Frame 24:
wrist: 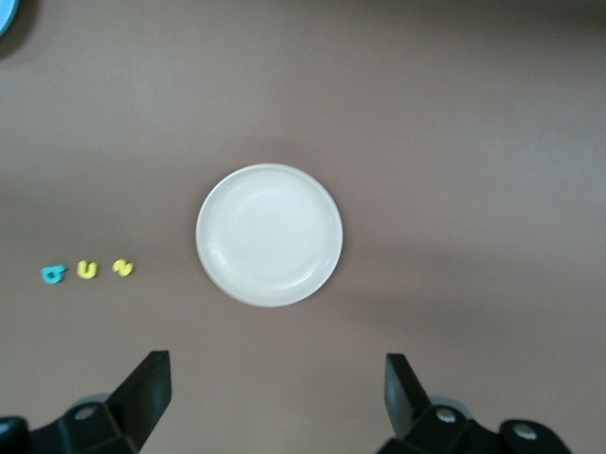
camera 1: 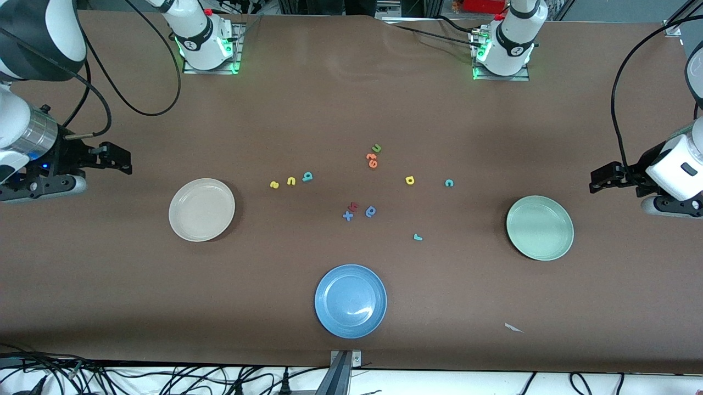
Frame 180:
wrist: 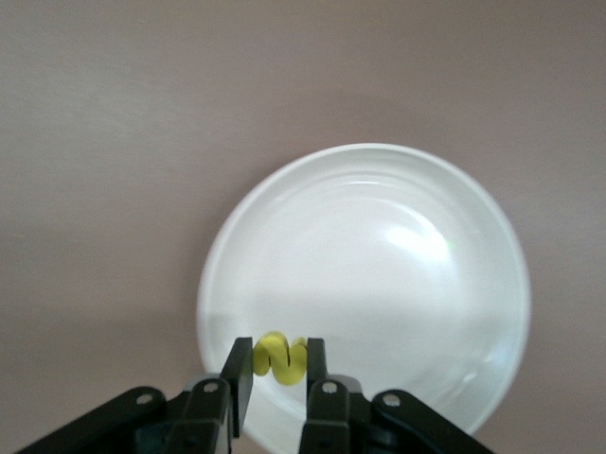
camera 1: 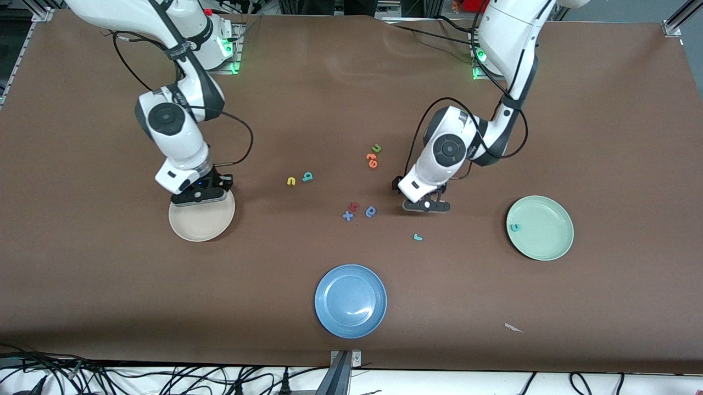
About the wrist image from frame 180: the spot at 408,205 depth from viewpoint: 23 centimeters
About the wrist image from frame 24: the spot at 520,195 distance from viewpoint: 51 centimeters
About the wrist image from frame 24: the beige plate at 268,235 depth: 52 centimeters
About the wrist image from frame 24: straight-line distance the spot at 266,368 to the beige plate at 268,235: 21 centimeters
